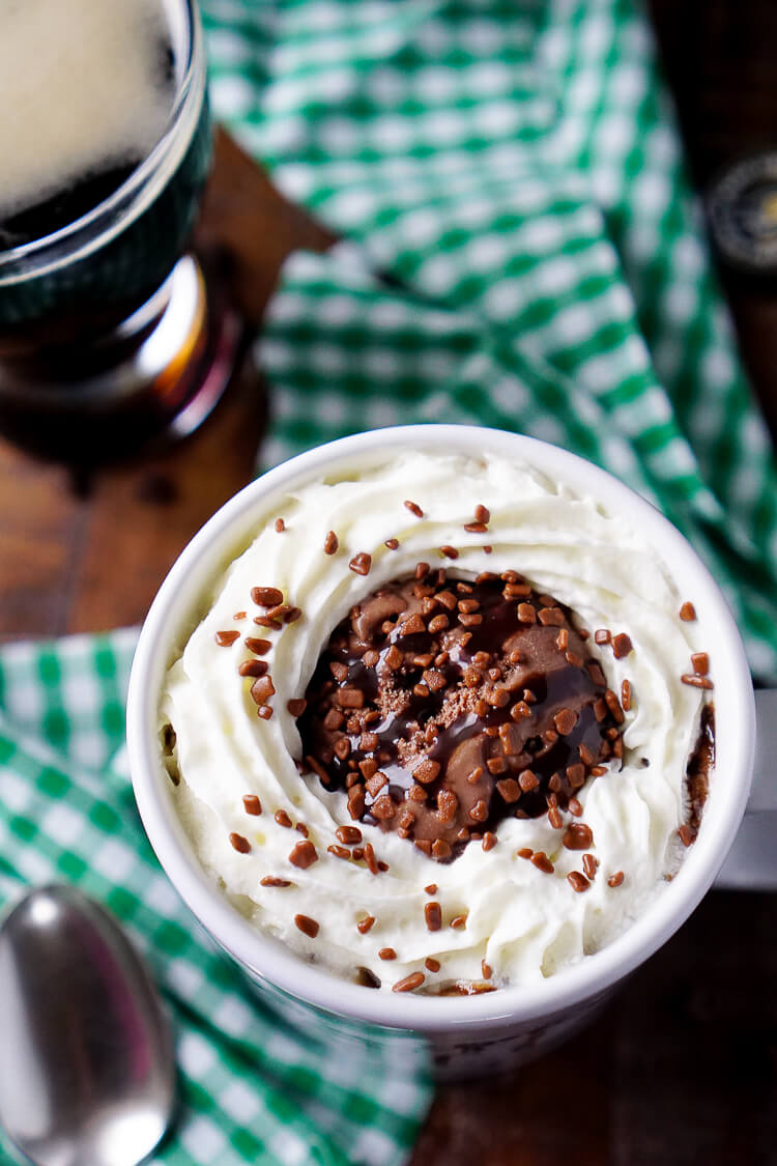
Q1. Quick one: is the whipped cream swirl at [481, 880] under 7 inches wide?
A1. Yes.

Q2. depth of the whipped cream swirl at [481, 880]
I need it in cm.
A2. Depth: 26.0 centimeters.

